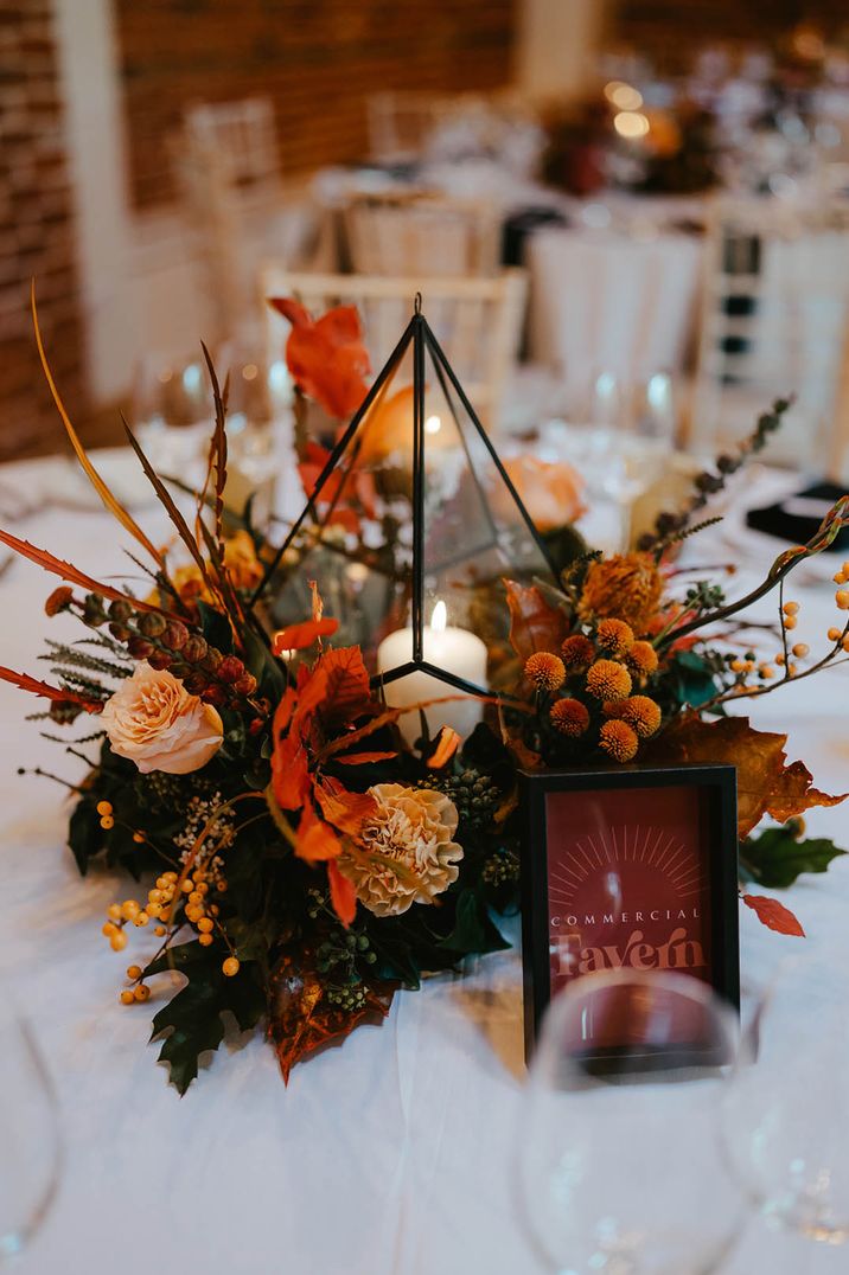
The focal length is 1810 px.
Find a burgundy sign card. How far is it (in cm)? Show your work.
Location: (627, 882)
Opposite edges: (530, 1044), (683, 769)
Size in pixels = sqrt((683 - 530)^2 + (1044 - 769)^2) = 315 px
Actual size ≈ 18.1 cm
Depth = focal length * actual size / size in pixels = 1810 * 18.1 / 315 = 104.0 cm
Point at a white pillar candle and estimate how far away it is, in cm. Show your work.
Location: (431, 687)
Opposite edges: (432, 737), (436, 603)
Size in pixels = sqrt((436 - 432)^2 + (737 - 603)^2) = 134 px
Actual size ≈ 8.5 cm
Depth = focal length * actual size / size in pixels = 1810 * 8.5 / 134 = 114.8 cm
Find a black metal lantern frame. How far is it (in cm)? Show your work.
Location: (417, 486)
Opposite edges: (417, 299), (440, 681)
Size in pixels = sqrt((440 - 417)^2 + (681 - 299)^2) = 383 px
Actual size ≈ 23.7 cm
Depth = focal length * actual size / size in pixels = 1810 * 23.7 / 383 = 112.0 cm
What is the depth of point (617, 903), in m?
1.047
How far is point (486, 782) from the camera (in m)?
1.082
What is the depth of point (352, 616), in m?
1.301
